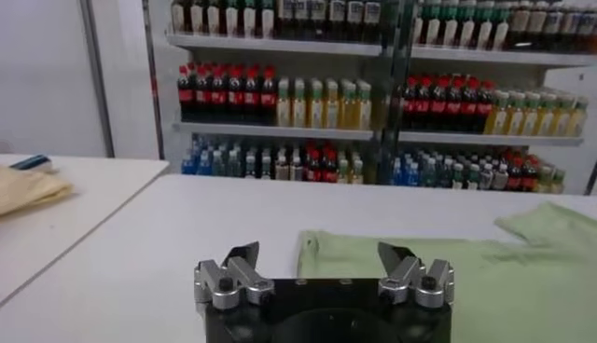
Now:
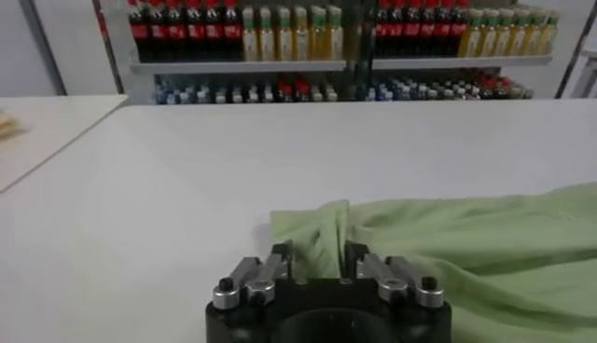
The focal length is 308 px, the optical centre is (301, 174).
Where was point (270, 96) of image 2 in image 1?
[297, 159]
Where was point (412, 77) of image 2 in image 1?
[438, 149]
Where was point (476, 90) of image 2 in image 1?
[503, 167]
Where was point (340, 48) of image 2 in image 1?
[368, 119]
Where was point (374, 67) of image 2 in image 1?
[400, 139]
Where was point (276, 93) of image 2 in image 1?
[304, 157]
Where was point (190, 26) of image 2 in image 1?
[230, 93]
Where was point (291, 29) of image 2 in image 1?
[322, 100]
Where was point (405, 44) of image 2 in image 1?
[431, 119]
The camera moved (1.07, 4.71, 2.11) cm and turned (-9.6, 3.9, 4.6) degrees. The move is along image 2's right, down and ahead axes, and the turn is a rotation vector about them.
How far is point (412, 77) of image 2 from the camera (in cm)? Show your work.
In image 1: (438, 149)
Lens distortion: small
Corrected for the turn = (438, 149) rotated by (9.6, -3.9, -4.6) degrees = (413, 87)
Shift in y = 87 - 77 = 10 px
Pixels from centre = 87 - 174 = -87 px
Depth = (focal length * move down - pixels from centre * move ahead) / shift = (308 * 4.71 - (-87) * 2.11) / 10 = (1450.68 - (-183.57)) / 10 = 1634.25 / 10 = 163.4 cm
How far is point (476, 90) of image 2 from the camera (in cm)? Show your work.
In image 1: (503, 167)
Lens distortion: small
Corrected for the turn = (503, 167) rotated by (9.6, -3.9, -4.6) degrees = (475, 101)
Shift in y = 101 - 90 = 11 px
Pixels from centre = 101 - 174 = -73 px
Depth = (focal length * move down - pixels from centre * move ahead) / shift = (308 * 4.71 - (-73) * 2.11) / 11 = (1450.68 - (-154.03)) / 11 = 1604.71 / 11 = 145.9 cm
